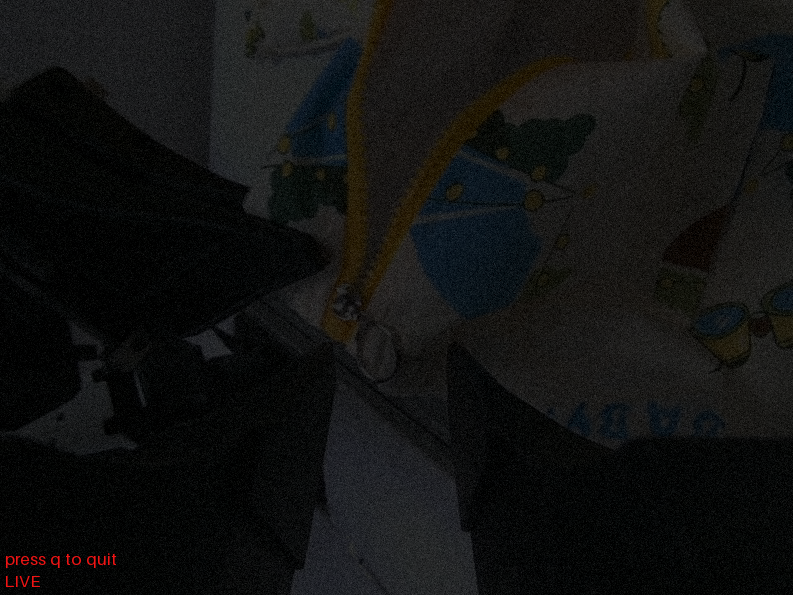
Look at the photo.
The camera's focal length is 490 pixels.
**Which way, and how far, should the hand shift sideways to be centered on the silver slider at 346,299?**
1.5 cm left

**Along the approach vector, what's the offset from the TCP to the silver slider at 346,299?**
2.1 cm

